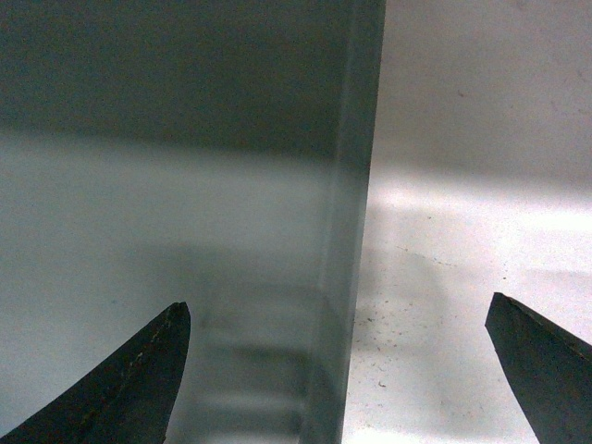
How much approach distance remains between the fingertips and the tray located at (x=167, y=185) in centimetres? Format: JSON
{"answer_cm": 3.0}
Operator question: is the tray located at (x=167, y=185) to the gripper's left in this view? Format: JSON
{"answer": true}
